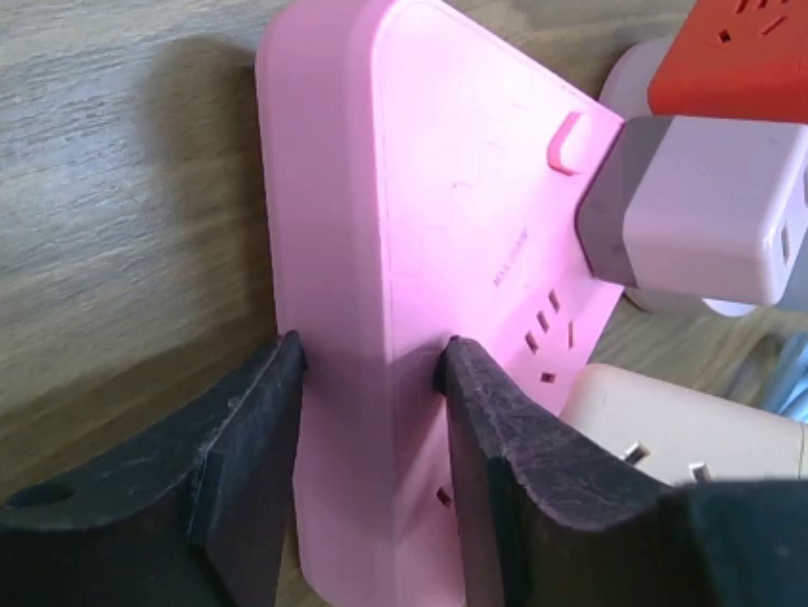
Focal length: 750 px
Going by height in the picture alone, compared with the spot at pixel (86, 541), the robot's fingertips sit higher.
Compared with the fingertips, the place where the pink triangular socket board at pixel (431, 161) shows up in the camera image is higher.
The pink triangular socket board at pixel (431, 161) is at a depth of 13.6 centimeters.
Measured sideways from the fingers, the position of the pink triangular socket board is 1.1 centimeters right.
